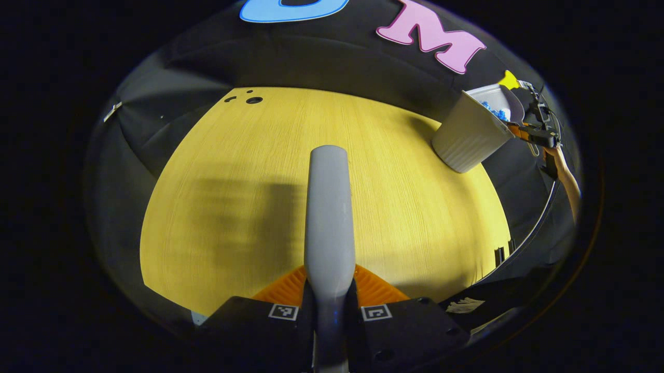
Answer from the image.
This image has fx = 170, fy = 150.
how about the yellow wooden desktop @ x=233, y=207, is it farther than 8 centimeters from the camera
yep

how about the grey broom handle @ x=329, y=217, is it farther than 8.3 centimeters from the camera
yep

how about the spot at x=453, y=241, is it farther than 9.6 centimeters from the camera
yep

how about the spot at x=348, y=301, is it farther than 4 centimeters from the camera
yep

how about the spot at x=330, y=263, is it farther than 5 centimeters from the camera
yep

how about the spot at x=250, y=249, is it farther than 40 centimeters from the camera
nope

